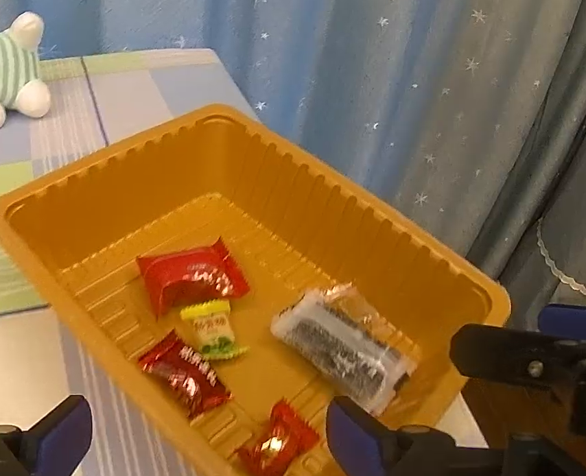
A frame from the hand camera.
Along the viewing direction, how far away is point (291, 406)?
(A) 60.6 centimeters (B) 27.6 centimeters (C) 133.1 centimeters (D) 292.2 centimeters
B
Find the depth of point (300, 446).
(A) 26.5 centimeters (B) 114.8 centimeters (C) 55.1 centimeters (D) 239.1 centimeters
A
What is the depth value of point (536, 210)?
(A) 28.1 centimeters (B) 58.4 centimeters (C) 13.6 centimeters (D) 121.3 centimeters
D
